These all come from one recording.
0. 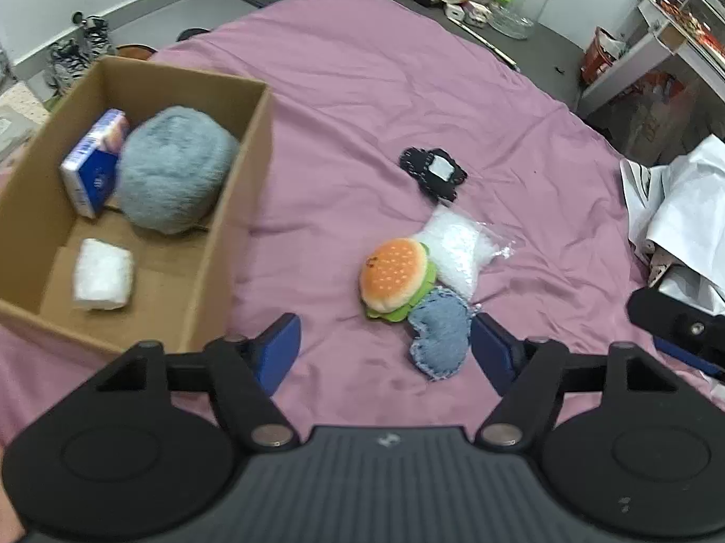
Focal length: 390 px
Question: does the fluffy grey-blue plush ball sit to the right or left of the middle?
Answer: left

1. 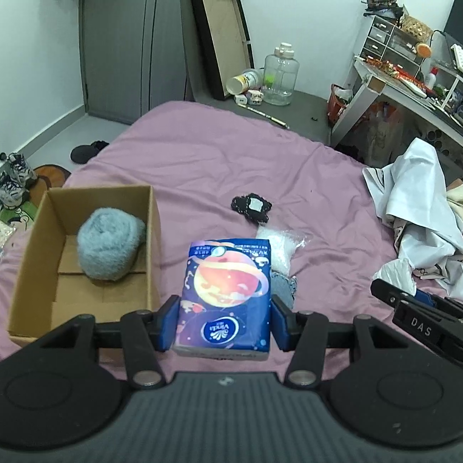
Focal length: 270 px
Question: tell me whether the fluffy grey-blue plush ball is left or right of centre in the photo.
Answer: left

